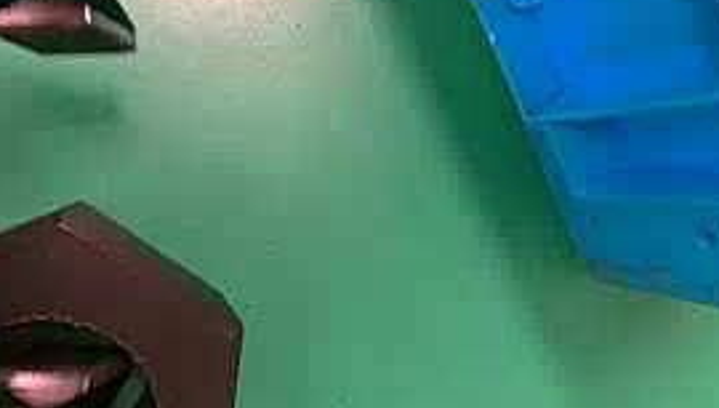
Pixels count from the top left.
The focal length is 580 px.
What's the as-the-crow-flies distance from the spot at [225, 369] to the spot at [390, 153] (centimetres)? Number only. -> 9.9
The spot at [299, 68] from the spot at [230, 177], distance (centimetres)? Number only. -> 4.4
Based on this photo, what's the distance between the spot at [163, 92] and the spot at [448, 241] (centimetres)? Number only. -> 11.4
What depth would a depth sensor at the camera report for the spot at [230, 177] (centimetres)? Number only. -> 19.0
Which would the camera see as farther away: the spot at [163, 92] or the spot at [390, 153]? -> spot at [390, 153]
